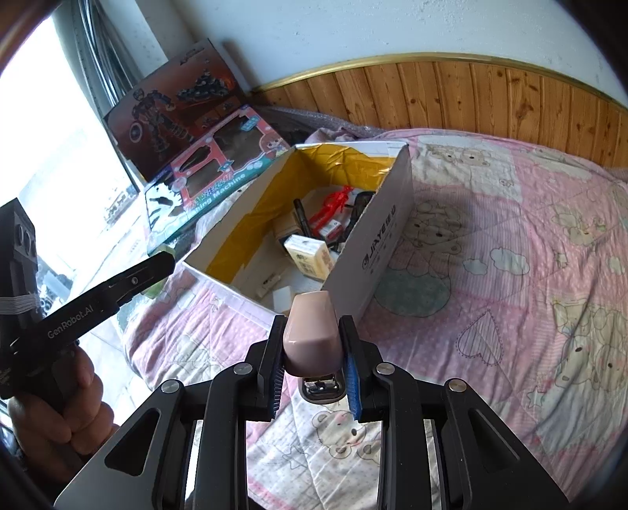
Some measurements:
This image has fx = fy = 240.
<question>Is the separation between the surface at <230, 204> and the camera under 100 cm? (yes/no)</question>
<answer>Yes.</answer>
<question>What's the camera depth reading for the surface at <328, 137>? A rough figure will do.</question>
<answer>62 cm.</answer>
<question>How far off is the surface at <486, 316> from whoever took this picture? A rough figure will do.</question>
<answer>23 cm.</answer>
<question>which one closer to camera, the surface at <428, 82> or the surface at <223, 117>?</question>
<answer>The surface at <428, 82>.</answer>
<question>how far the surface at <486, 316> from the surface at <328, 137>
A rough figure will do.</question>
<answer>59 cm.</answer>
